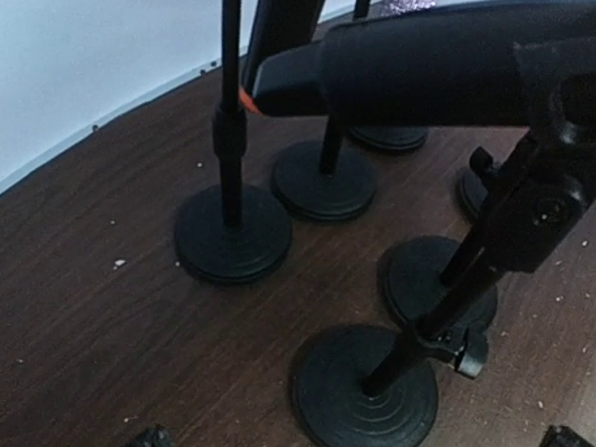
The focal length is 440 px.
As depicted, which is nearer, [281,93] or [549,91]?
[549,91]

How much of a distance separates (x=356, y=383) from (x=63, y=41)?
0.448 m

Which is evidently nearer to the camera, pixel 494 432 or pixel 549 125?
pixel 549 125

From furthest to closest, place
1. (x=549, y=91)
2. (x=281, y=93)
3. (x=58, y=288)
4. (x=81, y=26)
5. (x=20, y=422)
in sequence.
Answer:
1. (x=81, y=26)
2. (x=58, y=288)
3. (x=20, y=422)
4. (x=281, y=93)
5. (x=549, y=91)

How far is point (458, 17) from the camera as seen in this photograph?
92mm

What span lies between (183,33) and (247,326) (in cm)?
39.3

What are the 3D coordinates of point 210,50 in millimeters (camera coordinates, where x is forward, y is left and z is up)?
(591, 129, 246)

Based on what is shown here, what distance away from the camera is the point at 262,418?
309 mm

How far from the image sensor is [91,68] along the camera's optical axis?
461mm

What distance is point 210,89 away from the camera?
544 millimetres

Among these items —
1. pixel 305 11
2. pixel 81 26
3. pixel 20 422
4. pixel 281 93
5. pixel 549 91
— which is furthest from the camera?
pixel 81 26

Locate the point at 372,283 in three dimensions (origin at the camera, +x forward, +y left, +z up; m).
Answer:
(0.390, -0.067, -0.054)

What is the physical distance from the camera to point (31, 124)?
438 mm

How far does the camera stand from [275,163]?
450 millimetres

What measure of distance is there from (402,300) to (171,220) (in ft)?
0.744

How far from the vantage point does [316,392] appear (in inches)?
12.22

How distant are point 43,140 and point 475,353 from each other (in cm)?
50.2

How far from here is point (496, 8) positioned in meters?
0.086

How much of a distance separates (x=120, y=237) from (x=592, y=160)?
390mm

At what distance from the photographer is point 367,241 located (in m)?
0.418

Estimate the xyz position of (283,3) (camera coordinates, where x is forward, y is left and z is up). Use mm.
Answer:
(199, 9, 108)

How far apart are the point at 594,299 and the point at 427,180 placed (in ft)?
0.765

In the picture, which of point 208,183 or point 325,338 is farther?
point 208,183
